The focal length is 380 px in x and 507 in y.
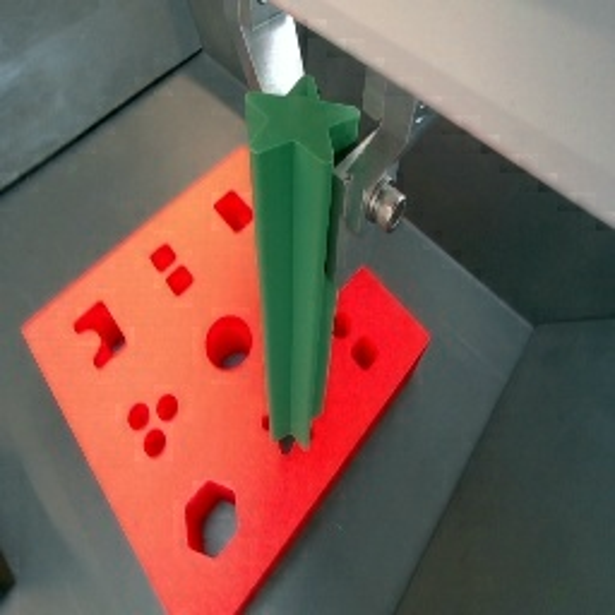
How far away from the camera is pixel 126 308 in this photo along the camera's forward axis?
0.300m

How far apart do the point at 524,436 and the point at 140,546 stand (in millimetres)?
282

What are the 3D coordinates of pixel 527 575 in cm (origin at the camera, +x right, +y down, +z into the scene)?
(13.8, 12.3, 22.7)

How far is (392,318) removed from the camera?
302 millimetres

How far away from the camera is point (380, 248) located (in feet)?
1.281

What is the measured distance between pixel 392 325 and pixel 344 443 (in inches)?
3.26

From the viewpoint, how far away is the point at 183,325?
0.295 m

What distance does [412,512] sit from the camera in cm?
29.2

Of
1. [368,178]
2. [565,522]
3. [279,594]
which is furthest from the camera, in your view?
[279,594]

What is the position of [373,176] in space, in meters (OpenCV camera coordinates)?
(0.022, -0.030, 0.114)

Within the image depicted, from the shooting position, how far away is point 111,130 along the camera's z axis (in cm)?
45.4

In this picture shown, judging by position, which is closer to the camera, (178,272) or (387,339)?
(387,339)

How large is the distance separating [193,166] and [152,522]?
0.979ft

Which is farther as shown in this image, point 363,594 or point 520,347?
point 520,347

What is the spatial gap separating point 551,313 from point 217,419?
30.4cm

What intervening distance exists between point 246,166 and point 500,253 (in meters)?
0.251

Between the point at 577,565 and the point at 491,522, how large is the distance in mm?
52

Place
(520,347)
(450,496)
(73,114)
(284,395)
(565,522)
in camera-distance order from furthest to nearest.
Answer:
(73,114) → (520,347) → (450,496) → (565,522) → (284,395)

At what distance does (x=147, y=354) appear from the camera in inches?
11.21

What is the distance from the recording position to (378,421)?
306mm

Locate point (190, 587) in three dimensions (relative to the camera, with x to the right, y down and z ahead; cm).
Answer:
(-6.6, 12.8, 22.6)

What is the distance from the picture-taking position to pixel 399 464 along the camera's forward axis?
30.6 cm

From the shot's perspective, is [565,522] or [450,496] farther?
[450,496]
